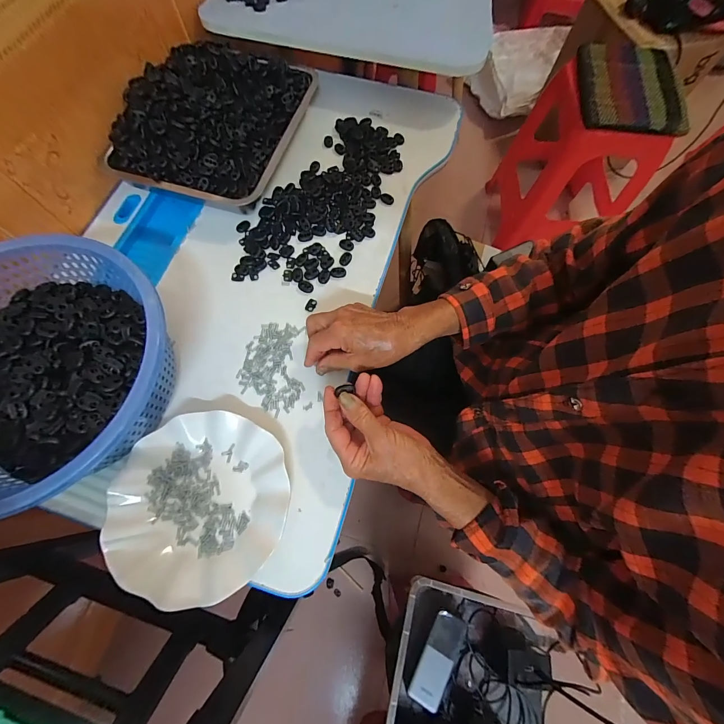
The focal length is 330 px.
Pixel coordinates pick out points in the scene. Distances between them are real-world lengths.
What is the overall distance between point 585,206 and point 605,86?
645mm

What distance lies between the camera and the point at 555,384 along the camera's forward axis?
305mm

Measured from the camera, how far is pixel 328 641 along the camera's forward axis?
0.869 meters

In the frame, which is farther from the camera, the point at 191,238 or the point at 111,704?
the point at 191,238

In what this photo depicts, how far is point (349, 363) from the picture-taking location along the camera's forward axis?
0.368 metres

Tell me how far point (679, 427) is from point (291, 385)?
34.8cm

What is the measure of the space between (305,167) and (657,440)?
555 millimetres

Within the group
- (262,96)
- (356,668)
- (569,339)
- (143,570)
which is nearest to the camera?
(569,339)

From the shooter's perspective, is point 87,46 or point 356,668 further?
point 356,668

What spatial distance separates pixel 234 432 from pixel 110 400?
12.5 centimetres

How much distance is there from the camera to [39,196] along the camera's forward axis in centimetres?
41.4

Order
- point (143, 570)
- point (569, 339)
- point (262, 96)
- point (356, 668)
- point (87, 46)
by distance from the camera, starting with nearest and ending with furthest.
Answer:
1. point (569, 339)
2. point (143, 570)
3. point (87, 46)
4. point (262, 96)
5. point (356, 668)

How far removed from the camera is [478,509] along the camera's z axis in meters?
0.323

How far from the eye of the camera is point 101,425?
324 millimetres

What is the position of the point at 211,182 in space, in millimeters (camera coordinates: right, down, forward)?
(-213, -253, 463)

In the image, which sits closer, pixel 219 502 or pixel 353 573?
pixel 219 502

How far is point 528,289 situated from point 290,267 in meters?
0.307

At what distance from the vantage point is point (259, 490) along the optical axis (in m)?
0.354

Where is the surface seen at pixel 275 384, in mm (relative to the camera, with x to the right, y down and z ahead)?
(-106, 27, 402)

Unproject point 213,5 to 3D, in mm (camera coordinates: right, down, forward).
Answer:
(-245, -589, 542)

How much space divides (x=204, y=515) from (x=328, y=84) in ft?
2.421

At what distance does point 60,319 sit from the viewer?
36.0 centimetres

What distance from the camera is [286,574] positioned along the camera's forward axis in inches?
13.00
